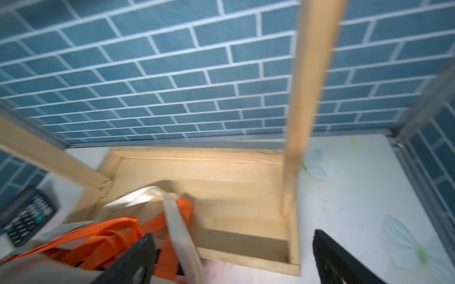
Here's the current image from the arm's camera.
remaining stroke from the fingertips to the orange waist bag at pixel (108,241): 13.5 cm.
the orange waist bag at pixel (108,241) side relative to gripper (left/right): Left.
